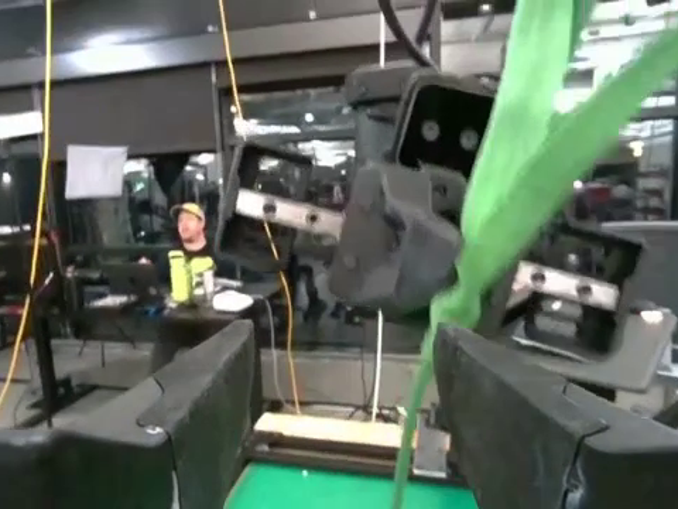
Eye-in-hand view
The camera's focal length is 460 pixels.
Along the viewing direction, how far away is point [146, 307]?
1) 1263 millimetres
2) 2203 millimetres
2) 2203 millimetres
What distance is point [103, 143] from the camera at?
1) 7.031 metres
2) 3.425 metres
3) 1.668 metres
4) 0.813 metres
2) 3.425 metres
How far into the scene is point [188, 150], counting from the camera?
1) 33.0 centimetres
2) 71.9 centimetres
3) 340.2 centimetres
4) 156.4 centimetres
3) 340.2 centimetres
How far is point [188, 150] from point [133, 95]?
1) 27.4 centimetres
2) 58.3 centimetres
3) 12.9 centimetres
2) 58.3 centimetres
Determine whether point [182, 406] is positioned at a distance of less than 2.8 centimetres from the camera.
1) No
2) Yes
1) No
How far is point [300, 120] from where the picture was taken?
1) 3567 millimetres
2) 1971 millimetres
1) 3567 millimetres
